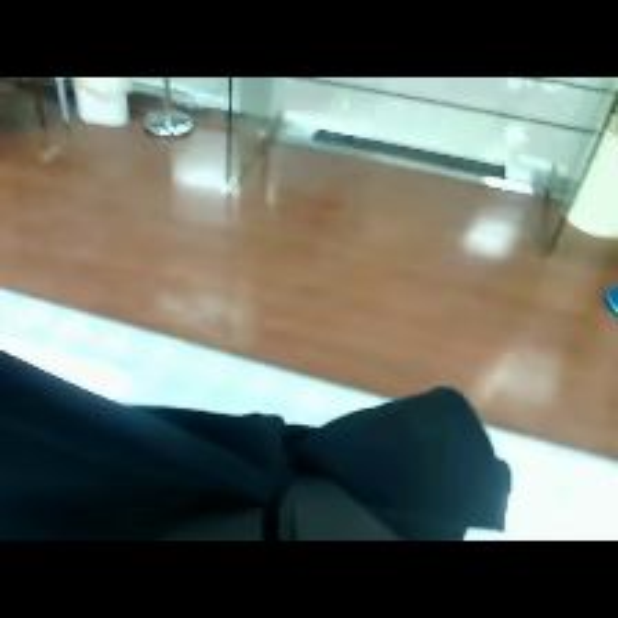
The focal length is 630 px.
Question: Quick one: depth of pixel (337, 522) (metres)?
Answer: about 0.138 meters

